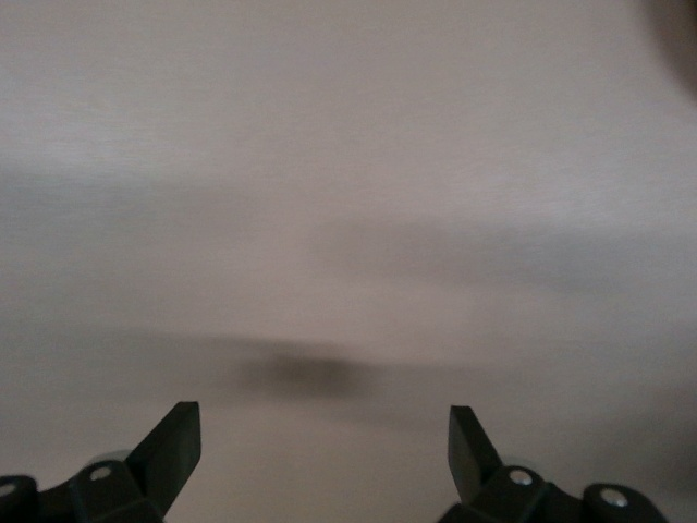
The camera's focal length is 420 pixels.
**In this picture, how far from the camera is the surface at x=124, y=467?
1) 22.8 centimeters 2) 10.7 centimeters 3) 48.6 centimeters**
2

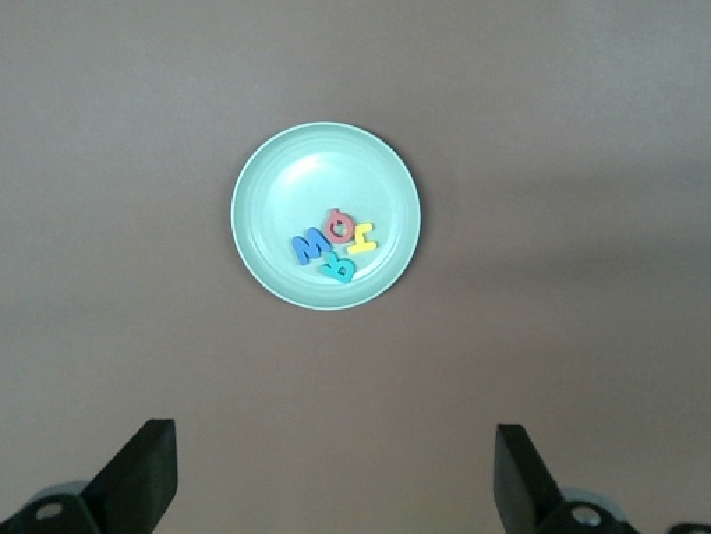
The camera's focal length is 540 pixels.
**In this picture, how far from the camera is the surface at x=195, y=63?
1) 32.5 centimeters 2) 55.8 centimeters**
2

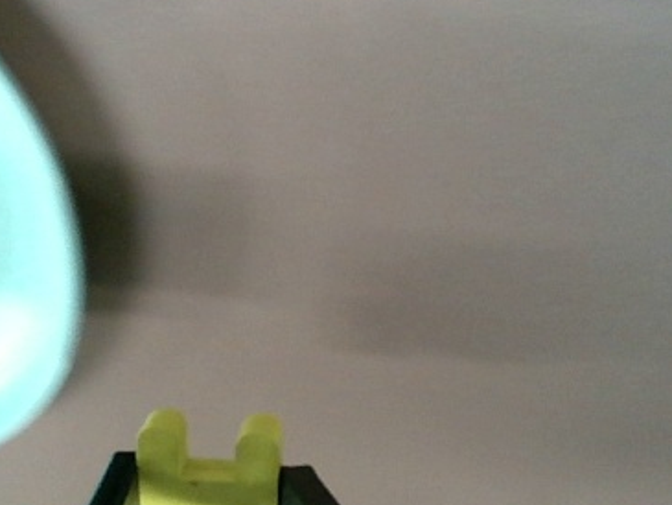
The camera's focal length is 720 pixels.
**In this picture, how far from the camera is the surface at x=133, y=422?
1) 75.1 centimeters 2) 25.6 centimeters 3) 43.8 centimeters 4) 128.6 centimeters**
2

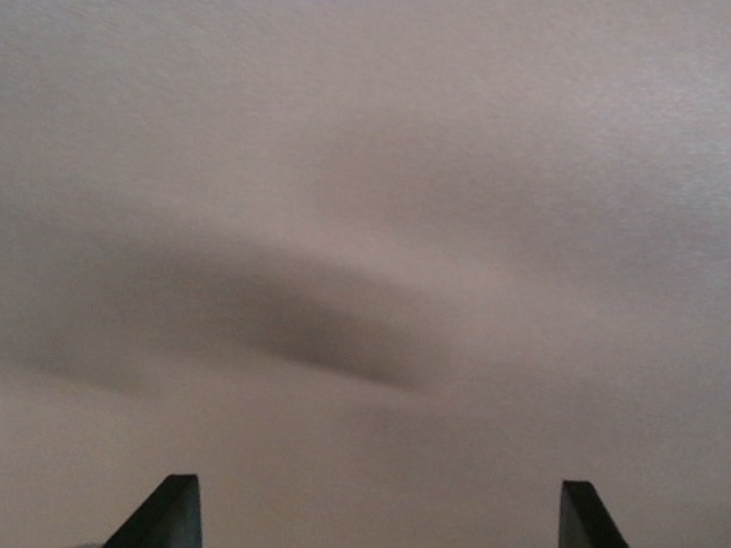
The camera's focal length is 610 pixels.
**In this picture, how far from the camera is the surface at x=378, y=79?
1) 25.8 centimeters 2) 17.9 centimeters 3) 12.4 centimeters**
2

